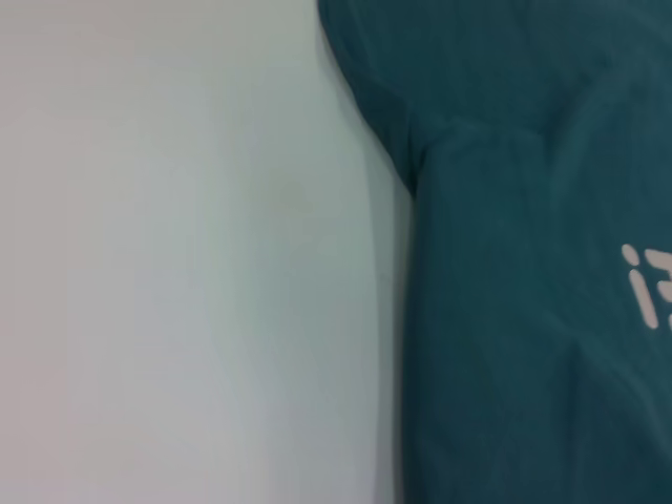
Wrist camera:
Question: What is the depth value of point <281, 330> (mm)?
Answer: 230 millimeters

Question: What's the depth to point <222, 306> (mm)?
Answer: 222 millimeters

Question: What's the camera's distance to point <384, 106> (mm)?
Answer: 304 millimeters

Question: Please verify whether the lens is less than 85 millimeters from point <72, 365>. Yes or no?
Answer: No

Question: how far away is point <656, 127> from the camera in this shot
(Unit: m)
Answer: 0.446 meters

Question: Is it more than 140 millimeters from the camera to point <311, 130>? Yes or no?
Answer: Yes

